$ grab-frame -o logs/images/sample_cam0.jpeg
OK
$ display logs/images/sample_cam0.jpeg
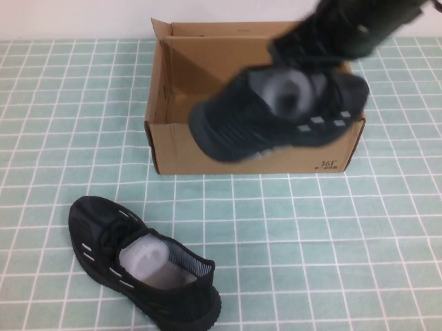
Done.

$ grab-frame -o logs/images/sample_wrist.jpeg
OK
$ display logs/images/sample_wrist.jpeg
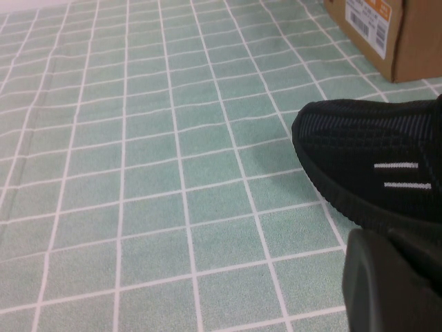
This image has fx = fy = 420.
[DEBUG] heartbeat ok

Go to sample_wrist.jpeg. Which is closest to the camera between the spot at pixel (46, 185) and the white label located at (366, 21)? The spot at pixel (46, 185)
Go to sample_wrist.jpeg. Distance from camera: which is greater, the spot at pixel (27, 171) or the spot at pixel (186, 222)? The spot at pixel (27, 171)
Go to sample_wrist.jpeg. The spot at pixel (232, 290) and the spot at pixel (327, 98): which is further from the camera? The spot at pixel (327, 98)
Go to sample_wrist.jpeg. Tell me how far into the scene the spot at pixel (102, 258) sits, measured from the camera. About 274mm
